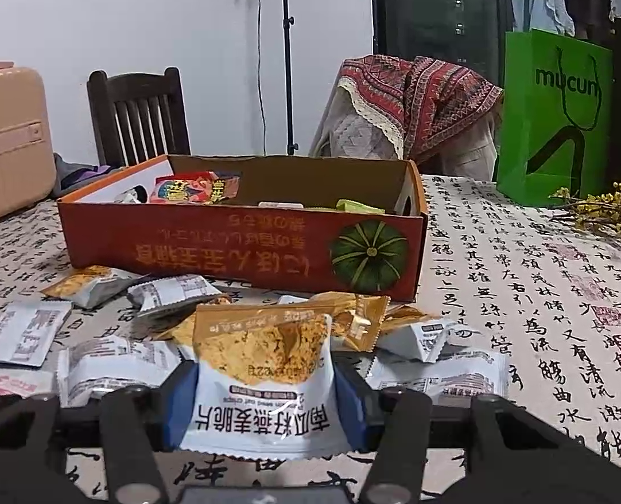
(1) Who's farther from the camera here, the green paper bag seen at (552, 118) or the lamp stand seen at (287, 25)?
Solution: lamp stand
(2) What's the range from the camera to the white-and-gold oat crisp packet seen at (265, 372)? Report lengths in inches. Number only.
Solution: 5.6
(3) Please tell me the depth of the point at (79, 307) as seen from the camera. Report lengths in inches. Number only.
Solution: 12.2
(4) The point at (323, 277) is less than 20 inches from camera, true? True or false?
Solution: true
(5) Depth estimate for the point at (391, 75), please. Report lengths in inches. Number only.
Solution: 48.5
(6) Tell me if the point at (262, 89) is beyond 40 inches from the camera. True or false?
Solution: true
